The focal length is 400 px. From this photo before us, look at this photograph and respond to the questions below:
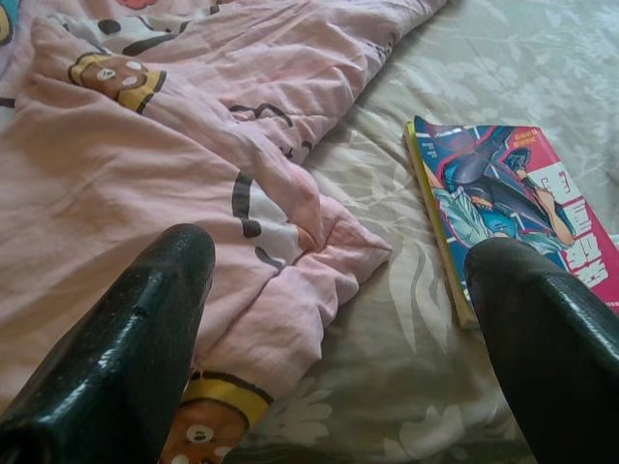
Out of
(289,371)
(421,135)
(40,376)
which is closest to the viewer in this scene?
(40,376)

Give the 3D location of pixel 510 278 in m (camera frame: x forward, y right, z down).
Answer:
(0.080, 0.041, 0.009)

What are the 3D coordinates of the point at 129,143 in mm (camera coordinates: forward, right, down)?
(241, -114, -57)

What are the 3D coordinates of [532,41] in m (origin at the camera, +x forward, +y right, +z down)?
(0.541, 0.308, -0.272)

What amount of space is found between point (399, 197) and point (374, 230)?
0.05 metres

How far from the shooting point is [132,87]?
25.8cm

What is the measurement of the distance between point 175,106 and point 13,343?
16.6 centimetres

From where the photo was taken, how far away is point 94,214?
0.23 meters

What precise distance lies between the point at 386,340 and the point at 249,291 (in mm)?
117

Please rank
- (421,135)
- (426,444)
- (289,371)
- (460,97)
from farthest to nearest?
(460,97), (421,135), (426,444), (289,371)

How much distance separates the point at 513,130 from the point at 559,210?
0.346 feet

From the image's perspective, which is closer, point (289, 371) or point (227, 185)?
point (289, 371)

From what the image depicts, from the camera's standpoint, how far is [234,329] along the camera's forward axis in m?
0.20

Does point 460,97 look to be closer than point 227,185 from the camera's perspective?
No

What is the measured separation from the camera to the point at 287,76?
0.36m

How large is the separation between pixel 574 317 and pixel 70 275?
23.3cm

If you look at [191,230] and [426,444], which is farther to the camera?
[426,444]

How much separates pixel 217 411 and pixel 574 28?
69.9 centimetres

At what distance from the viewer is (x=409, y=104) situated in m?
0.43

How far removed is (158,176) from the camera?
0.767 feet

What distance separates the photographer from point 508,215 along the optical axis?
0.33m

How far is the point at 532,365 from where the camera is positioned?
73 millimetres

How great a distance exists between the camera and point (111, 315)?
0.06 m
